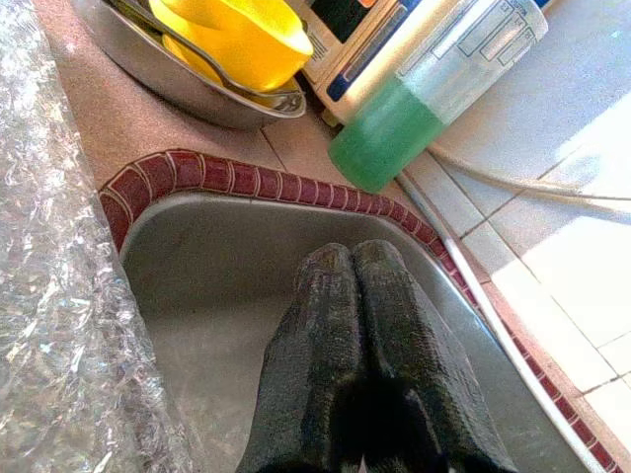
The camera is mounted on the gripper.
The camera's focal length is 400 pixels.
Relative to the camera, the spot at (613,197) sits at a depth of 36.9 centimeters.
The distance between the lens and the spot at (57,407) is 7.1 centimeters.
The direct distance between the spot at (57,407) and the spot at (392,306) works out to 6.2 centimeters.
Of the spot at (447,171) and the spot at (384,347), the one farther from the camera is the spot at (447,171).
Of the spot at (379,350) and the spot at (124,105), the shallower in depth is the spot at (379,350).
In camera coordinates, the spot at (392,306) has a depth of 6.8 centimeters.
Going straight from the spot at (384,347) to the spot at (379,350) covers 0.1 centimeters.
The segment joining the spot at (613,197) and the spot at (447,171) has a length of 16.1 centimeters.
